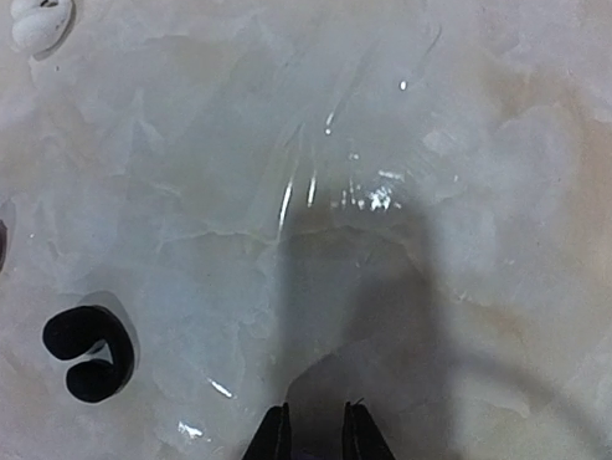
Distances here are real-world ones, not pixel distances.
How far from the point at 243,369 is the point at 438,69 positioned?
90 millimetres

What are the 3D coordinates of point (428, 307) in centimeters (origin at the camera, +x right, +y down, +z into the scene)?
(2.9, 1.8, 9.6)

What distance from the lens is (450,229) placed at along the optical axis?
0.096 metres

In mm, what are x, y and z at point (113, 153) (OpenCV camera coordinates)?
(-54, -21, 109)

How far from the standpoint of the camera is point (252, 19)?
0.344 ft

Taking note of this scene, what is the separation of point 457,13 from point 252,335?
9.9cm

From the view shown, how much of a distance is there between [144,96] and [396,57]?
0.069m

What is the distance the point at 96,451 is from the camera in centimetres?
10.8

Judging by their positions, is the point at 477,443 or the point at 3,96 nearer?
the point at 477,443

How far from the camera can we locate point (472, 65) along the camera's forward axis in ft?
0.315

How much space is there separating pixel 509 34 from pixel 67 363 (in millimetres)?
157

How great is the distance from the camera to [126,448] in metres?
0.107

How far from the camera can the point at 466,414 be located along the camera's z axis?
94 millimetres

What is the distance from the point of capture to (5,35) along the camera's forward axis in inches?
4.73

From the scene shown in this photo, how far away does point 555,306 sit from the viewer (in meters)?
0.091

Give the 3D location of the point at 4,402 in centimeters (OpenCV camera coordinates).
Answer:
(-10.5, 6.2, 11.5)

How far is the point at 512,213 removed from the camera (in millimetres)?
94

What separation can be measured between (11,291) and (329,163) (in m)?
0.109

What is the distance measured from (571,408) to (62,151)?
0.161 m

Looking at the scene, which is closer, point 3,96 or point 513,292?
point 513,292

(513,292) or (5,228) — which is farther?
(5,228)
